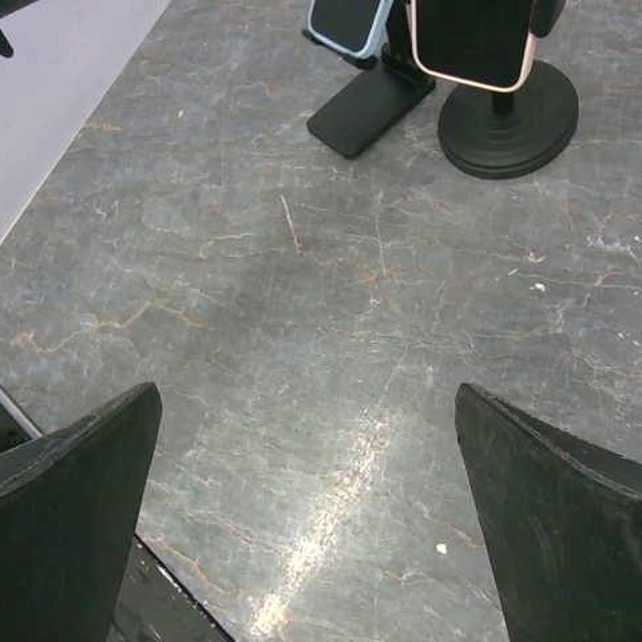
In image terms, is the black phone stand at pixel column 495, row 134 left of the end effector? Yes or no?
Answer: no
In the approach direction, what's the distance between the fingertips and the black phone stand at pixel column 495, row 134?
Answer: approx. 31.5 centimeters
